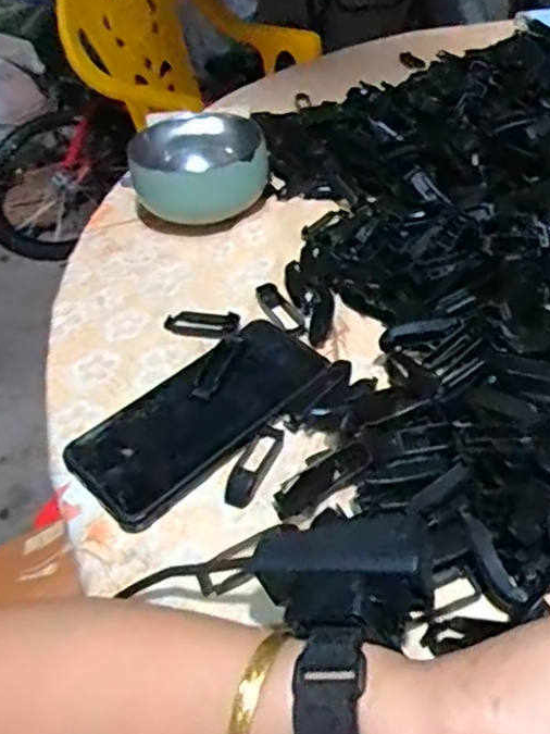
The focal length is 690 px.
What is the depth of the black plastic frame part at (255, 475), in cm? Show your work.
Opposite edges: (275, 427), (229, 506)
Real size parallel to the image plane ≈ 5.4 cm
Size in the image = √((275 - 229)² + (506 - 427)²) = 91 px
Distance = focal length · real size / size in the image = 690 · 5.4 / 91 = 40.9 cm
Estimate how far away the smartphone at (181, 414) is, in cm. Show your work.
Opposite edges: (91, 496), (296, 338)
Real size parallel to the image plane ≈ 16.5 cm
Size in the image = √((296 - 91)² + (496 - 338)²) = 259 px
Distance = focal length · real size / size in the image = 690 · 16.5 / 259 = 44.0 cm
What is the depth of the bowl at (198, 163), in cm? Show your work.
Opposite edges: (127, 167), (269, 167)
Real size parallel to the image plane ≈ 13.1 cm
Size in the image = 269 - 127 = 142 px
Distance = focal length · real size / size in the image = 690 · 13.1 / 142 = 63.7 cm
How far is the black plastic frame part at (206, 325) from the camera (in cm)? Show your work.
Opposite edges: (163, 324), (240, 326)
Real size parallel to the image plane ≈ 5.8 cm
Size in the image = √((240 - 163)² + (326 - 324)²) = 77 px
Distance = focal length · real size / size in the image = 690 · 5.8 / 77 = 52.0 cm
